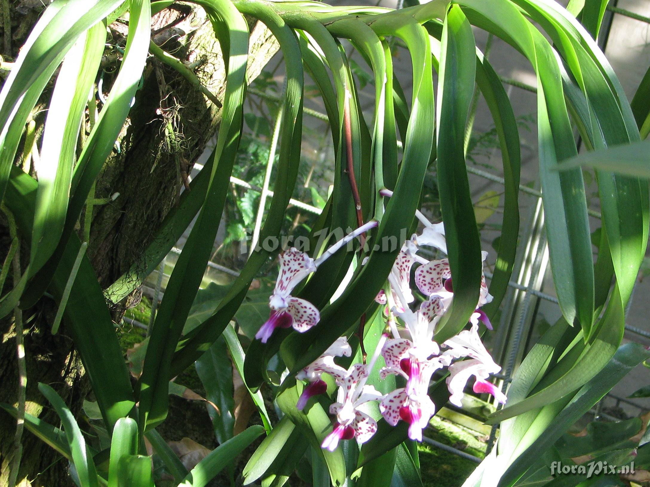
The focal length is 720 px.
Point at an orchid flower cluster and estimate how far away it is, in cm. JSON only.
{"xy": [392, 346], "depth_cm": 69.9}
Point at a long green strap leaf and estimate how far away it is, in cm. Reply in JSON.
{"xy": [456, 169], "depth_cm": 64.3}
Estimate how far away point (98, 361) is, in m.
0.809
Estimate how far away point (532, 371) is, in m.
0.841
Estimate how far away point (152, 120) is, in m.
0.979
